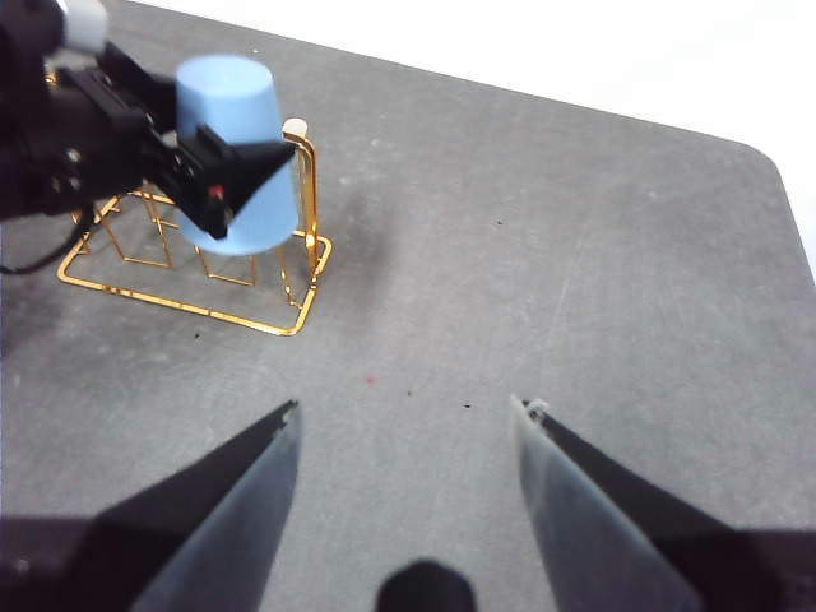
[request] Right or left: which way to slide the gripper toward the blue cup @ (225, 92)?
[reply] The answer is left.
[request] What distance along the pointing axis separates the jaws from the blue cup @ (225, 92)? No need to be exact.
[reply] Looks like 24 centimeters.
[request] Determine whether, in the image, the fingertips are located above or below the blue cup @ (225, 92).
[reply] The fingertips appear below the blue cup @ (225, 92) in the image.
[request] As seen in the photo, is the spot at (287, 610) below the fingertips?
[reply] Yes.
